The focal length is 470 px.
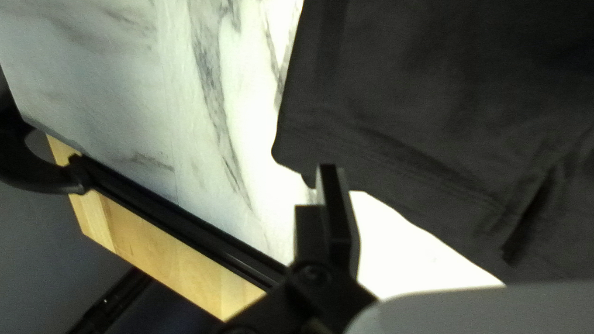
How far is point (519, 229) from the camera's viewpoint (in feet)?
0.64

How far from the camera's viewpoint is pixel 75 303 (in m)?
0.61

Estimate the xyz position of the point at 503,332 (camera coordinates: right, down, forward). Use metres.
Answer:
(0.032, 0.026, 0.074)

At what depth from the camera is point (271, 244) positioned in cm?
30.5

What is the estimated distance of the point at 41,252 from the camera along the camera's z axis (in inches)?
20.11

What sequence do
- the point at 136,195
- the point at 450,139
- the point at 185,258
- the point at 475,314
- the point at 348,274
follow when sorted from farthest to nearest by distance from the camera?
the point at 185,258, the point at 136,195, the point at 450,139, the point at 348,274, the point at 475,314

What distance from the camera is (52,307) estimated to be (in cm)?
57.2

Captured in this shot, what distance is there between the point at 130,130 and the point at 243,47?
0.13 meters

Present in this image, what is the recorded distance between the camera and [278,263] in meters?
0.32

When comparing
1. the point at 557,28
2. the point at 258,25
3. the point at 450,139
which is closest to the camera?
the point at 557,28

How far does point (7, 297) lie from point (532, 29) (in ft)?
1.79

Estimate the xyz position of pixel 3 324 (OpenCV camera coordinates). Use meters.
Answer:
(-0.324, 0.174, 0.510)

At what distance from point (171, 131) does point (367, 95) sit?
0.14 meters

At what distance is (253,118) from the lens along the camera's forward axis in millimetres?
241

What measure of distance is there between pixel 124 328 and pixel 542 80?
25.74 inches

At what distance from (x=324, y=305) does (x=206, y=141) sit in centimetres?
18.9

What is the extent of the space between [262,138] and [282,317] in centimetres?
15.4

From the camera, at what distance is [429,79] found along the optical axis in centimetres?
17.2

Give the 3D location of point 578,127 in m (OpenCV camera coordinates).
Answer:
(0.089, -0.012, 0.157)

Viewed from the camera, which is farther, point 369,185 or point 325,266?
point 369,185

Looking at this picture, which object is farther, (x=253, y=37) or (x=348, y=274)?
(x=253, y=37)

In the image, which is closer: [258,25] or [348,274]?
[348,274]

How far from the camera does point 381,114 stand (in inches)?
7.46
